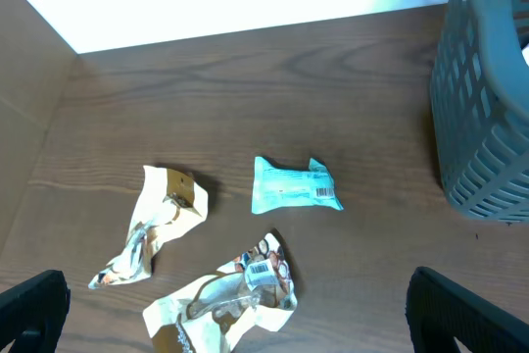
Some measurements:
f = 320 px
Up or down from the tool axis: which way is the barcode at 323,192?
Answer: down
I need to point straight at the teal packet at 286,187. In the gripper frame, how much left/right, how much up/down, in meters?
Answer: 0.095 m right / 0.136 m down
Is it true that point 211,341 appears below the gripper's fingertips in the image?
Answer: yes
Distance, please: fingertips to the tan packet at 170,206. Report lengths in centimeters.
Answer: 38.7 cm
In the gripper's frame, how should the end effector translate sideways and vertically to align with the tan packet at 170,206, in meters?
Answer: 0.070 m left / 0.177 m down
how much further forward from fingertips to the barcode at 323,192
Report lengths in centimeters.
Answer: 30.4 cm
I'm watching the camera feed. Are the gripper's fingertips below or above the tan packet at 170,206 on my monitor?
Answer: below
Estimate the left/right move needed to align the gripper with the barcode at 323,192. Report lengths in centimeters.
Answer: 14.2 cm right
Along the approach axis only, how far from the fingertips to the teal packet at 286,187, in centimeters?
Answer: 32.0 cm
